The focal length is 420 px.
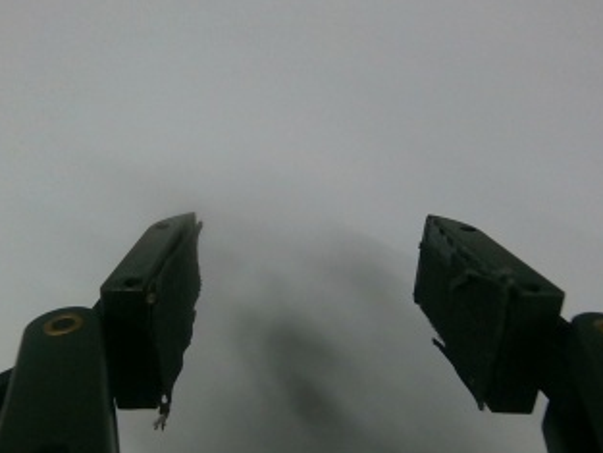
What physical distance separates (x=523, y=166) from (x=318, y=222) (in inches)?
3.58

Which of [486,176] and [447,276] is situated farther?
[486,176]

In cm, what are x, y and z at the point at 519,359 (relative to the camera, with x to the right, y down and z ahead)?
(3.7, 2.3, 7.4)

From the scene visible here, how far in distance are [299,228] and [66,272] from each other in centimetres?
8.0

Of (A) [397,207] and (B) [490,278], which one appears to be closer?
(B) [490,278]

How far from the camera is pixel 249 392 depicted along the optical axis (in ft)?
0.394

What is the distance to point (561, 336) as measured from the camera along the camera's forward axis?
6.9 centimetres

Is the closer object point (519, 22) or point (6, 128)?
point (6, 128)

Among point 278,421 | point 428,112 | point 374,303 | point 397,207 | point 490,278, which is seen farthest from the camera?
point 428,112

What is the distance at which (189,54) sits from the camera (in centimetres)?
19.2

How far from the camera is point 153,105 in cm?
17.3

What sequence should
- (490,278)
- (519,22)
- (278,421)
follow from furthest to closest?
(519,22) → (278,421) → (490,278)

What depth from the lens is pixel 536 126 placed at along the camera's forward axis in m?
0.192

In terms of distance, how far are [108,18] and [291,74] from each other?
0.098 meters

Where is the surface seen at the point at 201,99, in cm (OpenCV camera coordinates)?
(-4.3, -5.5, 17.8)

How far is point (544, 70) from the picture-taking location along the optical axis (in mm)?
214

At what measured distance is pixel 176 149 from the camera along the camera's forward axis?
0.162 metres

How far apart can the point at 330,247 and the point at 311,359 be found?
0.039m

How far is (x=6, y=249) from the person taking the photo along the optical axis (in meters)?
0.132

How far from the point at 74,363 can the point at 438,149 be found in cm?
15.9

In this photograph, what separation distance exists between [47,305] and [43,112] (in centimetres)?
8.6

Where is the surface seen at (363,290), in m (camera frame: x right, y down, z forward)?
(0.020, 0.021, 0.141)

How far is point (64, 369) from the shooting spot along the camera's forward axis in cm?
5.5
